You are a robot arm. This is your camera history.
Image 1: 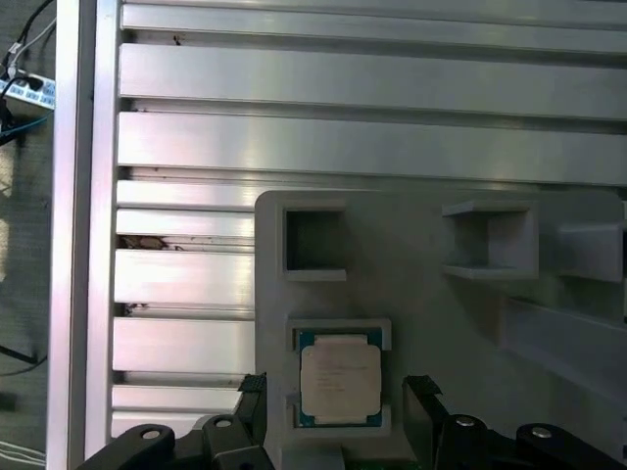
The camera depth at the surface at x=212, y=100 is 22.3cm.
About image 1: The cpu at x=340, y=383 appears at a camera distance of 20.6cm.
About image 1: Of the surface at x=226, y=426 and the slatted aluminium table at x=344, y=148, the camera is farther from the slatted aluminium table at x=344, y=148.
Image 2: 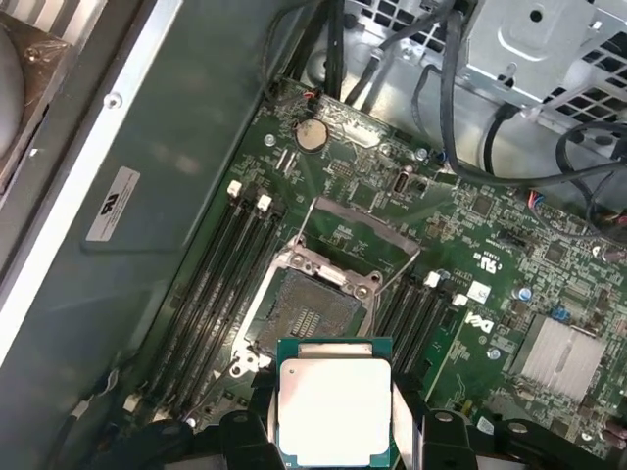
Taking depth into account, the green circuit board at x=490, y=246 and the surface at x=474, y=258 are 1.4cm apart.
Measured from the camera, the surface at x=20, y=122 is 27.3cm away.
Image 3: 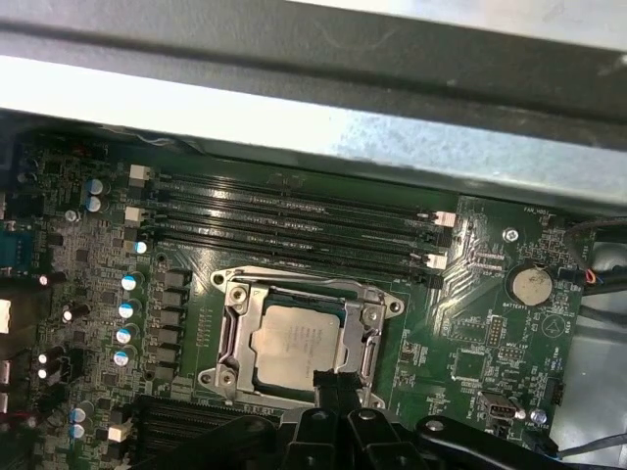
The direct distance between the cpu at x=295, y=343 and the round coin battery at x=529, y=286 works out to 12.5cm.
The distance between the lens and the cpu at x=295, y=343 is 20.3cm.
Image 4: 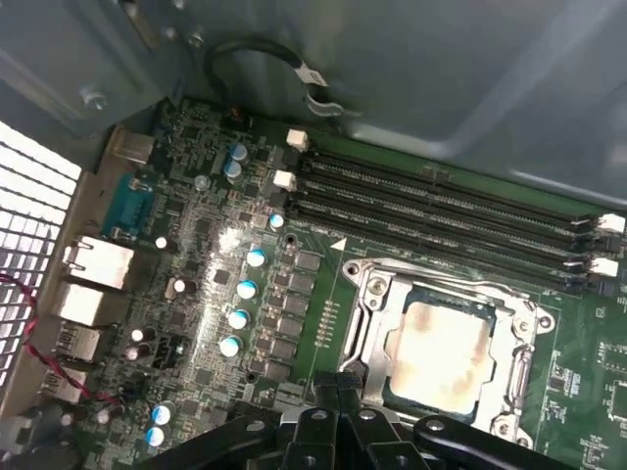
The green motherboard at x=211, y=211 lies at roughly 19.2cm from the camera.
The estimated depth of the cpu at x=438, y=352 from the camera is 17.5cm.
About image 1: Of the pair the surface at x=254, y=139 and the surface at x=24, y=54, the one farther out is the surface at x=24, y=54.
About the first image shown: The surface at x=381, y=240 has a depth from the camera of 22.1cm.
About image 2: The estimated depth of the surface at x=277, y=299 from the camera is 25.3cm.
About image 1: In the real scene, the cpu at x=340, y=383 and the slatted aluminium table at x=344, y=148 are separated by 13.1cm, point to point.
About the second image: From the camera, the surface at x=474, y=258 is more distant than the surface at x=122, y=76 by 15.0cm.
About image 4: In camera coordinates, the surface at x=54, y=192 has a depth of 14.3cm.
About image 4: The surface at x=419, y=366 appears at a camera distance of 17.4cm.
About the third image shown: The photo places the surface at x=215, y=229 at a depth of 20.5cm.
